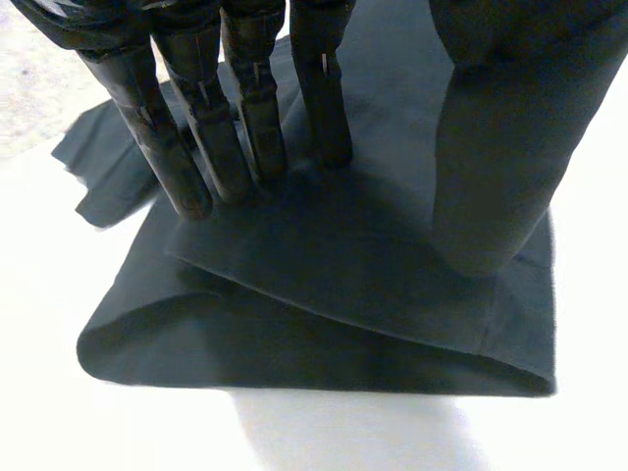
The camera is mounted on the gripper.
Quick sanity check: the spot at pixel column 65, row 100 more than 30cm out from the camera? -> Yes.
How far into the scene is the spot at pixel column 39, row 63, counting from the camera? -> 59.9cm.
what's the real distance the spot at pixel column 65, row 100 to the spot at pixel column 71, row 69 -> 5.2cm.
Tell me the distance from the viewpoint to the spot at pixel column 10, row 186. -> 47.1cm.
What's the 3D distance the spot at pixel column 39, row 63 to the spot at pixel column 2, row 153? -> 15.9cm.
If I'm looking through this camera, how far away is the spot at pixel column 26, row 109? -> 61.4cm.
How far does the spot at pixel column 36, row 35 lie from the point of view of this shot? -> 58.3cm.
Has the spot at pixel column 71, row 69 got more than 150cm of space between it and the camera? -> No.
